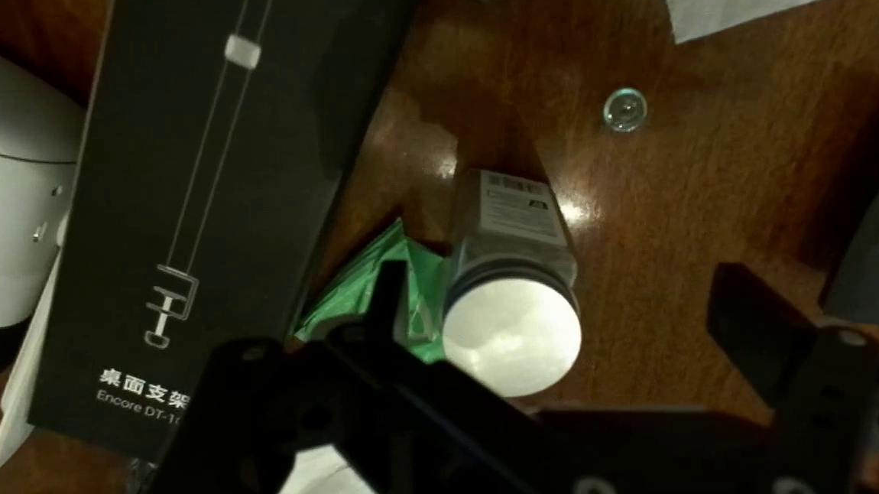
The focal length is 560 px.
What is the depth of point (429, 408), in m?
0.09
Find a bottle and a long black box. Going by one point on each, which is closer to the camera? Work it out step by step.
Bottle: at (514, 287), depth: about 16.0 cm
Long black box: at (278, 211), depth: about 19.8 cm
Comparison: 16.0 < 19.8
Closer: bottle
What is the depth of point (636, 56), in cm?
23.6
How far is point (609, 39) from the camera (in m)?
0.23
